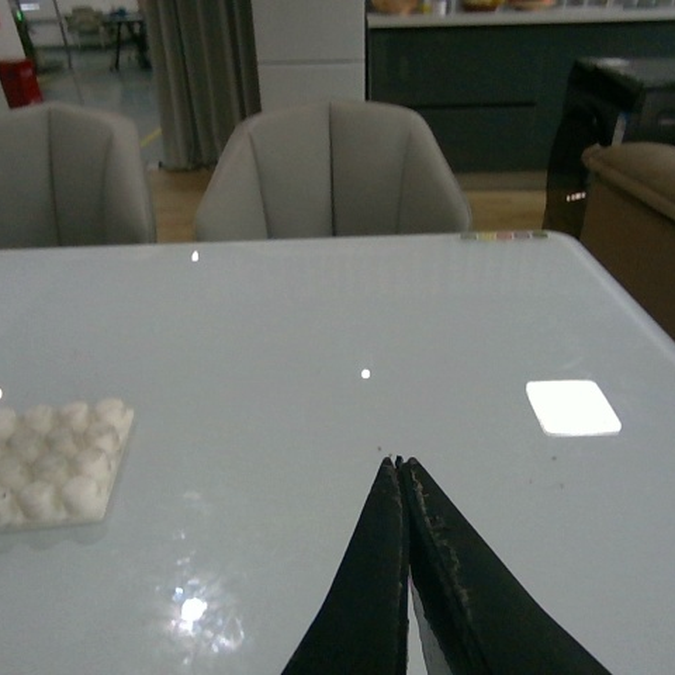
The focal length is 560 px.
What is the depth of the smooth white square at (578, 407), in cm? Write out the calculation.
Actual size ≈ 7.5 cm
Opposite edges: (533, 407), (612, 407)
Apparent size = 612 − 533 = 79 px
Depth = focal length × actual size ÷ apparent size = 560 × 7.5 ÷ 79 = 53.2 cm
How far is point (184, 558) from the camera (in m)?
0.40
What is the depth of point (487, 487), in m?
0.45
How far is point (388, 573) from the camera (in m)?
0.07
